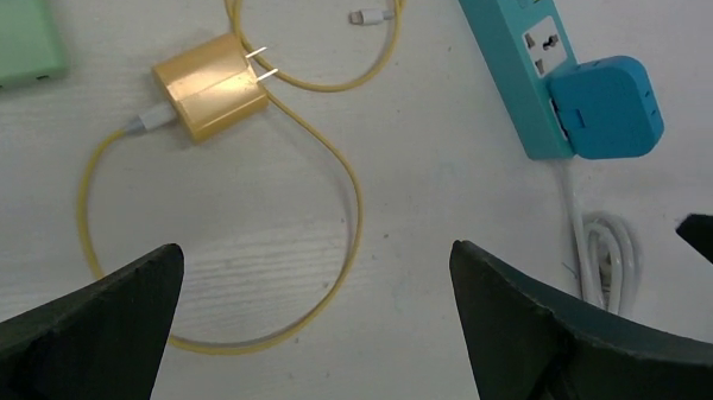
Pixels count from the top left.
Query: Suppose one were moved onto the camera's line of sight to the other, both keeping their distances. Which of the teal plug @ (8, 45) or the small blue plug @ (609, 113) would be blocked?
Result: the small blue plug
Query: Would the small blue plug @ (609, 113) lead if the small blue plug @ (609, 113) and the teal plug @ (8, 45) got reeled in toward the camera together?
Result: no
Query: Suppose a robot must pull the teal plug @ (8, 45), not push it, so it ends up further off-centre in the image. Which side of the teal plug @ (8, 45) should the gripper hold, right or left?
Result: left
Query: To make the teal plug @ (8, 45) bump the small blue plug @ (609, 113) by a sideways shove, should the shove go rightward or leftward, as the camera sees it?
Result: rightward
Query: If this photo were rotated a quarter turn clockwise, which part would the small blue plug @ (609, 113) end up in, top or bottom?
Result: bottom
